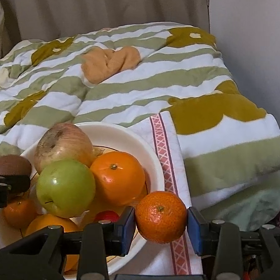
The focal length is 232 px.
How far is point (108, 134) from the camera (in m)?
0.28
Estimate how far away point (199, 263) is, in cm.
19.0
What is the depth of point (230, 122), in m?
0.42
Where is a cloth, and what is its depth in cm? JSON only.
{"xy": [178, 254], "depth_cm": 20.3}
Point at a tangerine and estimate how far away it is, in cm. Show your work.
Position in the image: (161, 217)
Edges: (161, 190), (161, 243)
Span in pixels = 243 - 190 = 53 px
Actual span: about 3.1 cm
Depth = focal length * actual span / span in pixels = 232 * 3.1 / 53 = 13.6 cm
